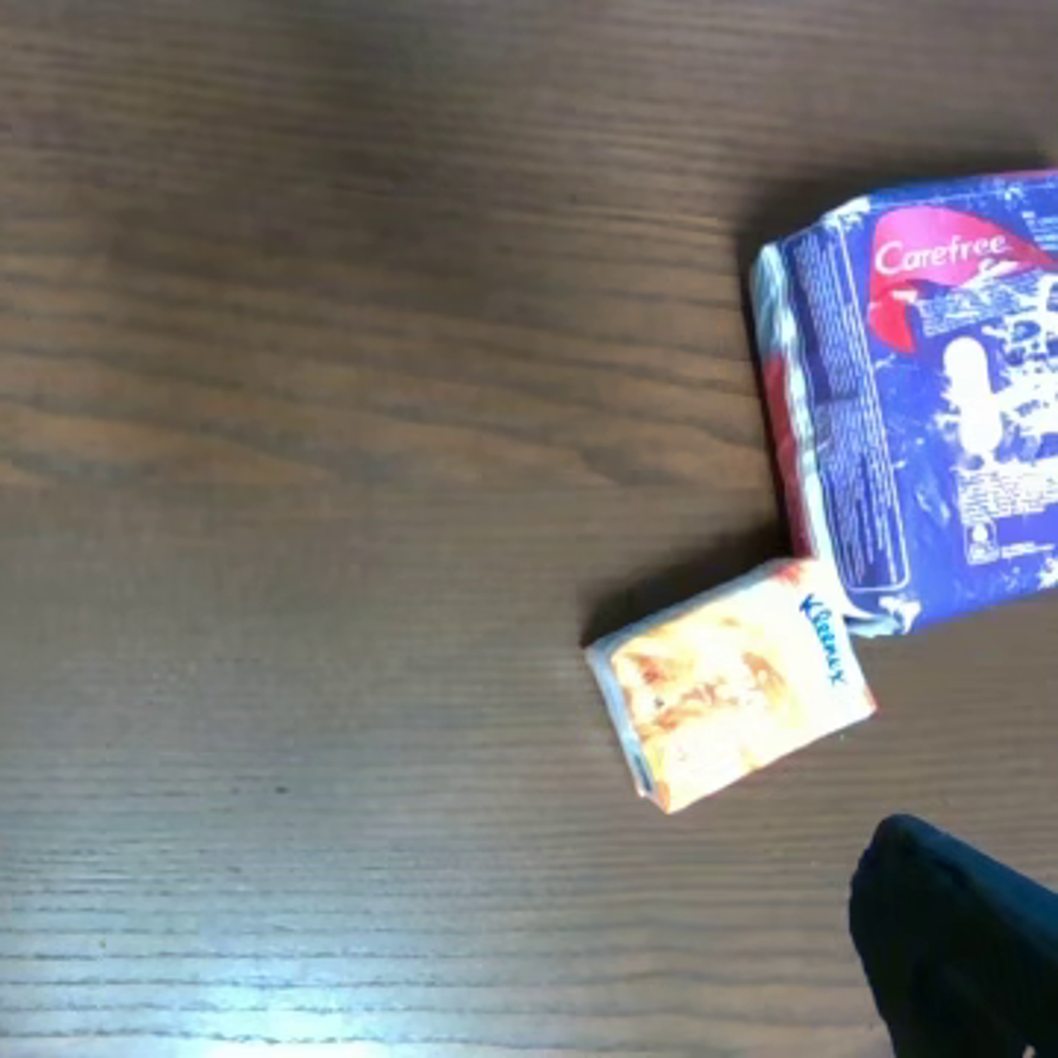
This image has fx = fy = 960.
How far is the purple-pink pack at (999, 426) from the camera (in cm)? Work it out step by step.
Physical size ≈ 12.1 cm
Edges: (944, 183), (1036, 590)
Size in the image = √((1036 - 944)² + (590 - 183)²) = 417 px
Depth = focal length · physical size / size in the image = 960 · 12.1 / 417 = 27.9 cm
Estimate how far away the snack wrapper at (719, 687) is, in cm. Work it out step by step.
Physical size ≈ 7.5 cm
Edges: (619, 733), (844, 632)
Size in the image = √((844 - 619)² + (733 - 632)²) = 247 px
Depth = focal length · physical size / size in the image = 960 · 7.5 / 247 = 29.1 cm
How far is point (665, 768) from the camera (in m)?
0.282
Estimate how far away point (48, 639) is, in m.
0.281
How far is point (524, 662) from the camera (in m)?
0.302
